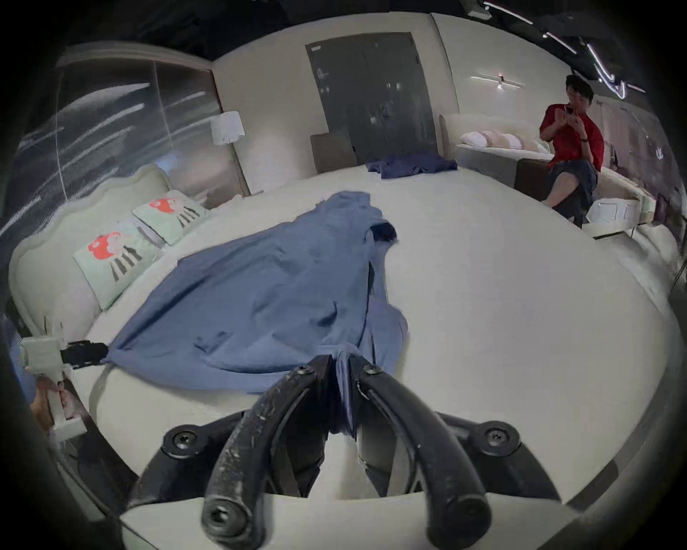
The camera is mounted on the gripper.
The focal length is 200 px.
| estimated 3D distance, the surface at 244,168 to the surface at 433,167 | 106.6 inches |
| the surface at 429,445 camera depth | 1.7 inches |
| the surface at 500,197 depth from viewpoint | 14.9 inches |
